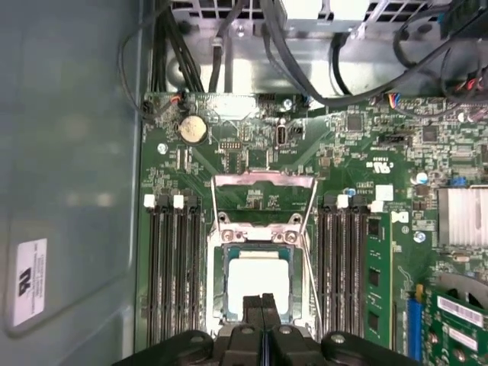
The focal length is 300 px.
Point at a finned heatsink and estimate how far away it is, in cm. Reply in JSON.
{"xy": [463, 206], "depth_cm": 21.8}
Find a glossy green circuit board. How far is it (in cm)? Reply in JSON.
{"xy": [367, 152], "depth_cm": 22.9}
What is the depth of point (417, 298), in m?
0.216
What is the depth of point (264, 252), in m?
0.219
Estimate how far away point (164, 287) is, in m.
0.219
